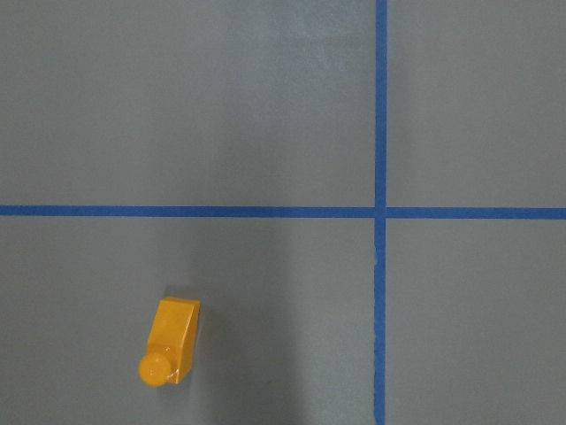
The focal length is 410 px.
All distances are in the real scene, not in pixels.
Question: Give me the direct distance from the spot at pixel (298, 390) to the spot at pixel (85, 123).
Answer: 0.318 m

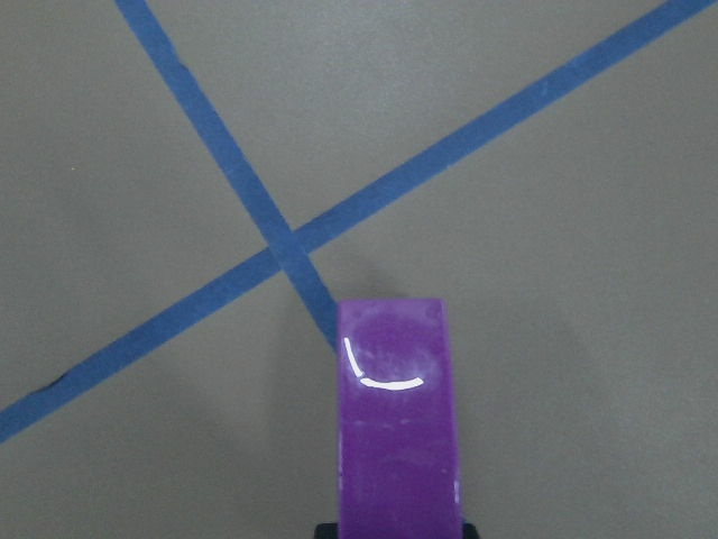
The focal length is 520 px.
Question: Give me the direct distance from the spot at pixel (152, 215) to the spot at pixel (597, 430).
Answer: 0.173 m

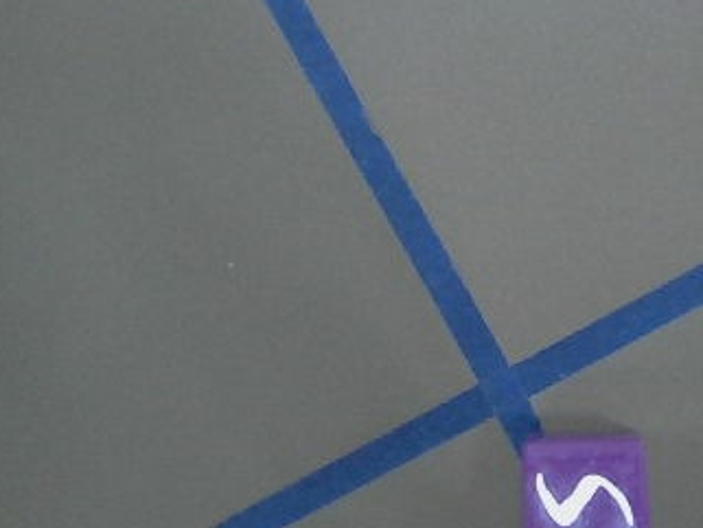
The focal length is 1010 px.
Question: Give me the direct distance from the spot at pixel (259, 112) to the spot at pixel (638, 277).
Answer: 0.117 m

